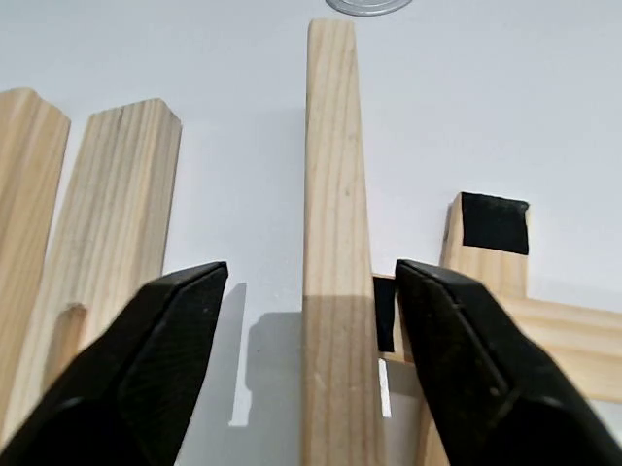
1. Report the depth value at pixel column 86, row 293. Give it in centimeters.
~11.0 centimeters
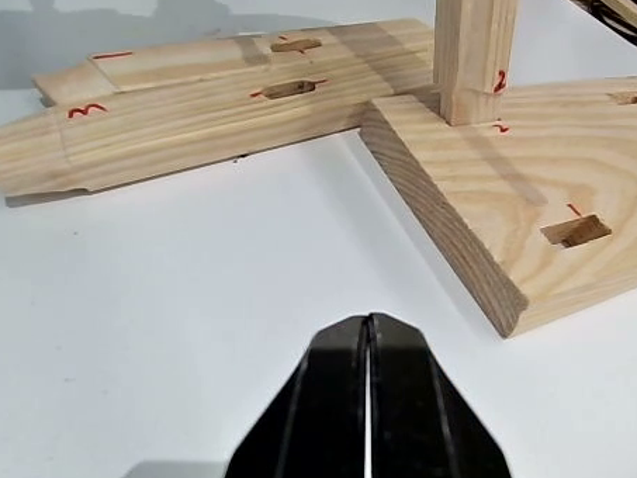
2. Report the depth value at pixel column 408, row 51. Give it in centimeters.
~28.4 centimeters
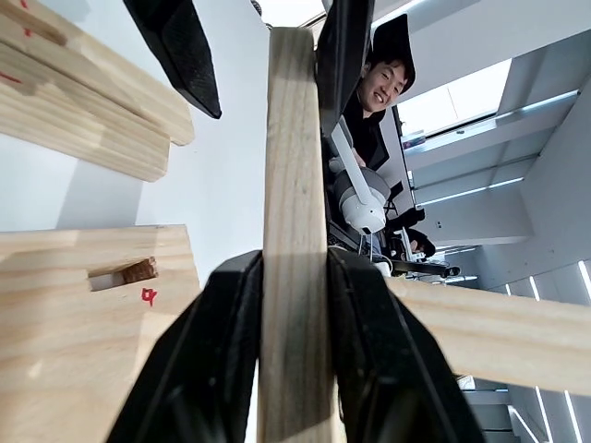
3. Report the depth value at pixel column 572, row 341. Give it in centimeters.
~10.4 centimeters
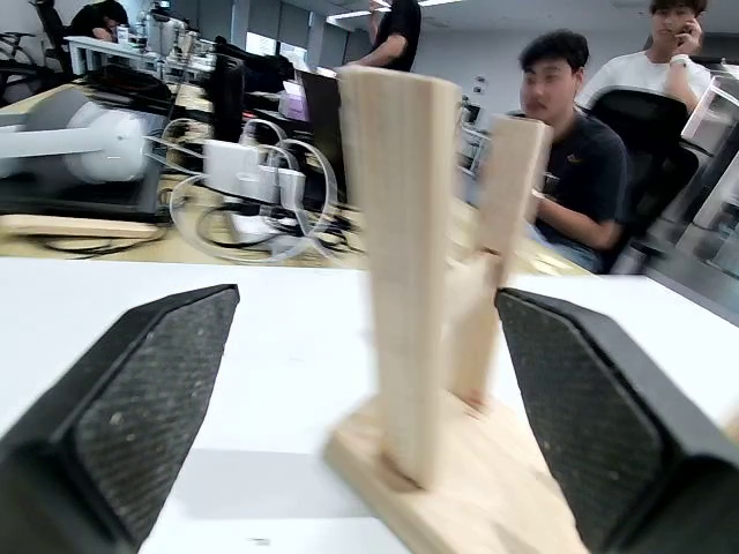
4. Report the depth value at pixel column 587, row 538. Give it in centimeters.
~6.1 centimeters
